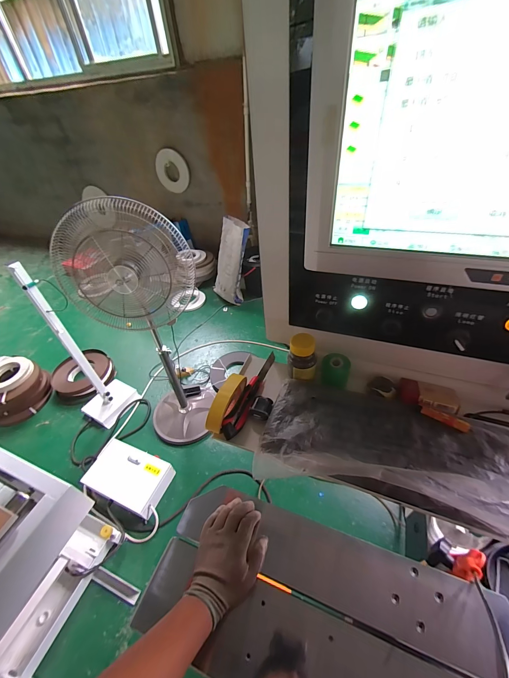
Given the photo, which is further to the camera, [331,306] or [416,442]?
[331,306]

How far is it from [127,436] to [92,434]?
0.212m

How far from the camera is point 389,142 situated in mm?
361

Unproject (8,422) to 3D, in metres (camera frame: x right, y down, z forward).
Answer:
(-1.465, 0.500, 1.634)

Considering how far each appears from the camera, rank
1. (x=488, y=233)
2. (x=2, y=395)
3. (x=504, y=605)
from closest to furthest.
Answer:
(x=488, y=233), (x=504, y=605), (x=2, y=395)

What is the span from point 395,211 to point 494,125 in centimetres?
11.8

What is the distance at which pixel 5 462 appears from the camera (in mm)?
728

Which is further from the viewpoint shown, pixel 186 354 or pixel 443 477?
pixel 186 354

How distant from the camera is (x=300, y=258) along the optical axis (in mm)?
497

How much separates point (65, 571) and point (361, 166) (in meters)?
1.664

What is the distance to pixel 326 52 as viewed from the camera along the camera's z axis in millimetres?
330

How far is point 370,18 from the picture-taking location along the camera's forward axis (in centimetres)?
30.4

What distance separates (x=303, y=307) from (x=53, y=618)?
1.532 meters

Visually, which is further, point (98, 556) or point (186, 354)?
point (186, 354)

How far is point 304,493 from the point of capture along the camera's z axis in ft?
4.624

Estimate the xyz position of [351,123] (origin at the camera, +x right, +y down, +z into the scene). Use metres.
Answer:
(0.119, -0.263, 0.363)

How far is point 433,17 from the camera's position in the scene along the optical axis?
0.948ft

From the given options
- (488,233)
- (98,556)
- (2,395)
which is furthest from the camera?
(2,395)

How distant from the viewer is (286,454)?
17.67 inches

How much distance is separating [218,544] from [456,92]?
68.2cm

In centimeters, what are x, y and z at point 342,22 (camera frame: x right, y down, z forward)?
(9.1, -32.8, 31.2)

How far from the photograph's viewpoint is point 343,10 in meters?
0.306

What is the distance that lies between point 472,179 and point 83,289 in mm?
1114
